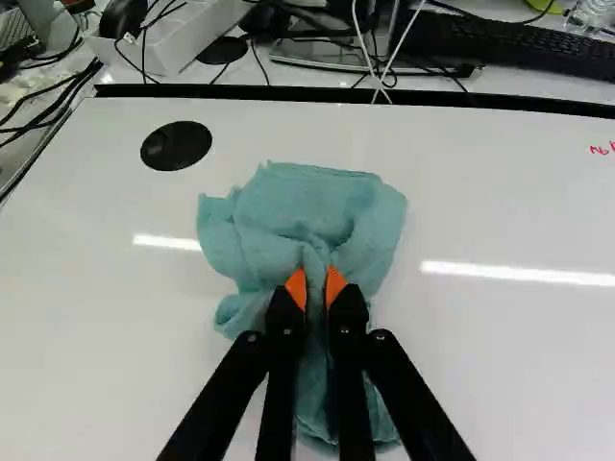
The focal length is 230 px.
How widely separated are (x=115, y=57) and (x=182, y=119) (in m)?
0.186

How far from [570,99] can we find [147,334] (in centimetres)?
61.6

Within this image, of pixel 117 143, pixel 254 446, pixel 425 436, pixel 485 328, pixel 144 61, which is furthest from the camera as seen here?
pixel 144 61

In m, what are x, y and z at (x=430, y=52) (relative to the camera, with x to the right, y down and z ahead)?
(0.174, -0.284, 0.342)

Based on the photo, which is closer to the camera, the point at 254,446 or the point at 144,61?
the point at 254,446

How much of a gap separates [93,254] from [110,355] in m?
0.107

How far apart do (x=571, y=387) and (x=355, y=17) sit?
1.487ft

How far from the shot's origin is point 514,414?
0.549 ft

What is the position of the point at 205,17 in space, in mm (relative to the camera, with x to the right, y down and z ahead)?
(-178, -357, 359)

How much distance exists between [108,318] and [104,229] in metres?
0.100

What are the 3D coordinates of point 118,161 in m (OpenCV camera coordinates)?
(-0.249, -0.098, 0.285)

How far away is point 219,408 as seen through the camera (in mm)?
90

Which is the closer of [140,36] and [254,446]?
[254,446]

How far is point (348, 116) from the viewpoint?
0.314 metres

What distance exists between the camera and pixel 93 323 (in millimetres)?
200

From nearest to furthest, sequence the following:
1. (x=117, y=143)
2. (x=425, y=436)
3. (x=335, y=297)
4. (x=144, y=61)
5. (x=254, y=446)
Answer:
(x=425, y=436)
(x=335, y=297)
(x=254, y=446)
(x=117, y=143)
(x=144, y=61)

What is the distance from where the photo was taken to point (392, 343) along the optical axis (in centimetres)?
11.9

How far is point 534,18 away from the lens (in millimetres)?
421

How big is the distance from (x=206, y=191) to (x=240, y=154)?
66 mm

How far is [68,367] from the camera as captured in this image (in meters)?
0.184

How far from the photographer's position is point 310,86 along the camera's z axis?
1.105ft

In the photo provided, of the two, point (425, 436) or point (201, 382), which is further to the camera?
point (201, 382)

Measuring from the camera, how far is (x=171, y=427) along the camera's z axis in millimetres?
167
